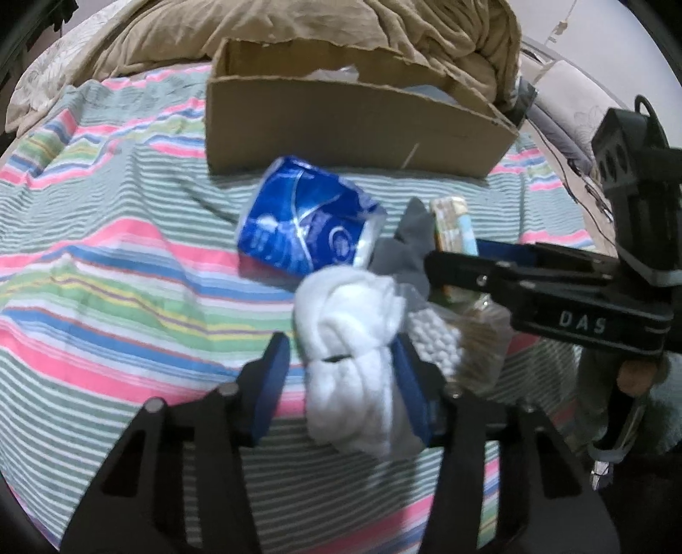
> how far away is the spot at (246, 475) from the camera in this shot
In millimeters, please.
85 mm
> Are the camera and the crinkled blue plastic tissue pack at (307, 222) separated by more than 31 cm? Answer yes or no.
no
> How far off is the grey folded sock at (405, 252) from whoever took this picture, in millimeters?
142 mm
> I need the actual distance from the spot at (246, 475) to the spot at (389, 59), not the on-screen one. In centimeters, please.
34.0 cm
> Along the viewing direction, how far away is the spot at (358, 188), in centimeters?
14.0 cm
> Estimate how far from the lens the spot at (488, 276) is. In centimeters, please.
11.1 cm
